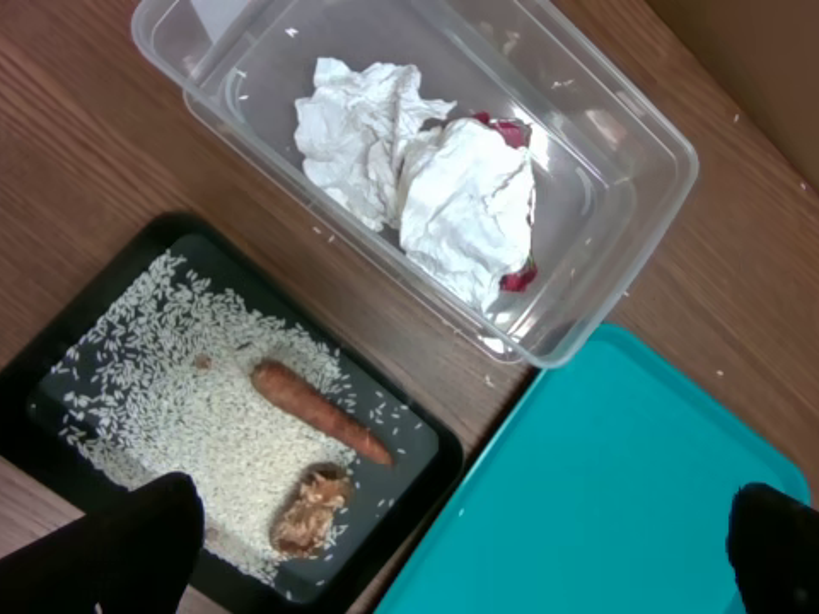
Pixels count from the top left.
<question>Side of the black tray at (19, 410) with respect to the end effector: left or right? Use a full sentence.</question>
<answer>For alignment with the black tray at (19, 410), the direction of travel is left.</answer>
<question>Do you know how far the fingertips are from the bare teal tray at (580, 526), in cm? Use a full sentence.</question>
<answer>The bare teal tray at (580, 526) lies roughly 41.4 cm from the fingertips.</answer>
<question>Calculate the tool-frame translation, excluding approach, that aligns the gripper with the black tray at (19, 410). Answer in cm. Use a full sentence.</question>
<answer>In the tool frame, pointing the fingers straight at the black tray at (19, 410) calls for a shift of 29.7 cm left and 14.8 cm down.</answer>
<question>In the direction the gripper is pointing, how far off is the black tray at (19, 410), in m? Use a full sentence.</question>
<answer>In the pointing direction, the distance still to close between the jaws and the black tray at (19, 410) is 0.225 m.</answer>
